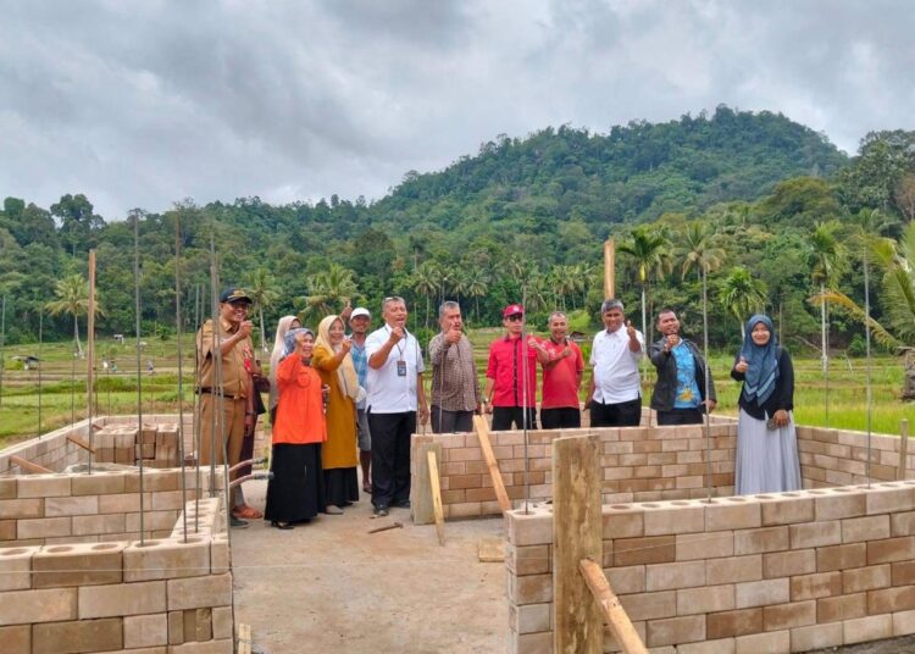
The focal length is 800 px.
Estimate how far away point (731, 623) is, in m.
3.510
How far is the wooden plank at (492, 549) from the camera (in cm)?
507.0
